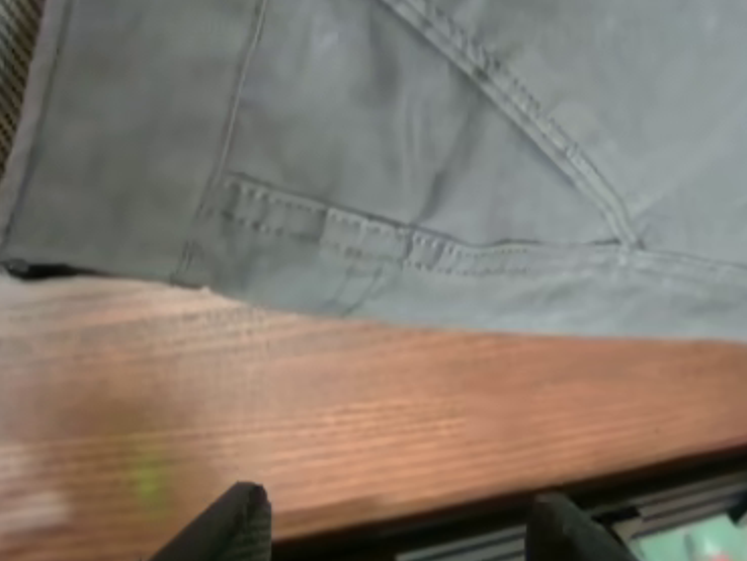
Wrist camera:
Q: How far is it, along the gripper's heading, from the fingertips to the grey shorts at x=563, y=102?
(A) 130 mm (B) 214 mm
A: (A) 130 mm
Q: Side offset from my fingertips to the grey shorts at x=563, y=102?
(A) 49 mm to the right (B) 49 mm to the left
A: (A) 49 mm to the right
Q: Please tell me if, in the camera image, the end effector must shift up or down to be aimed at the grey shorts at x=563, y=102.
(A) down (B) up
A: (B) up
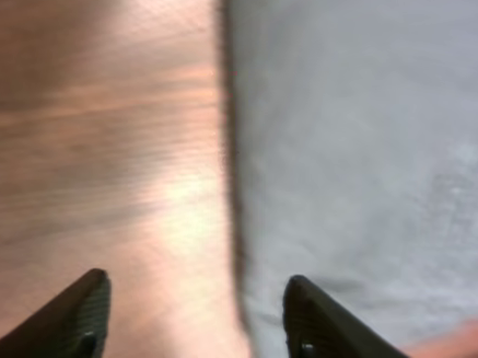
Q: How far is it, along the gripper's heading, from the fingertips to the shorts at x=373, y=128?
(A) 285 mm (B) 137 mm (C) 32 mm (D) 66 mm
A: (B) 137 mm
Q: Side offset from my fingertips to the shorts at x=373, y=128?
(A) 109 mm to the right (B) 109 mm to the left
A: (A) 109 mm to the right
